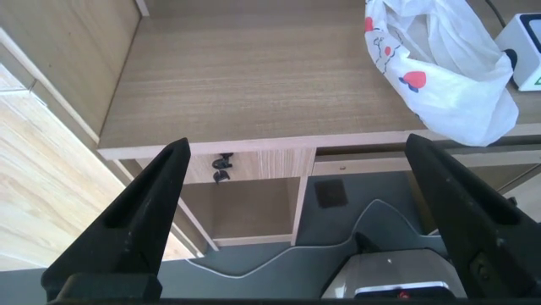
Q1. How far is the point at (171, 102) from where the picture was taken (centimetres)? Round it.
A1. 43 cm

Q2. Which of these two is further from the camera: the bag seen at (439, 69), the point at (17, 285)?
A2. The point at (17, 285)

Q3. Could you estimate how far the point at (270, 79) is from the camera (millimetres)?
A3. 458 mm

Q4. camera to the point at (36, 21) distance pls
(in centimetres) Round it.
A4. 30 cm

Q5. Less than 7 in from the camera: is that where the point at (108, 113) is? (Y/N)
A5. N

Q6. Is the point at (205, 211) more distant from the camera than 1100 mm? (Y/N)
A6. N

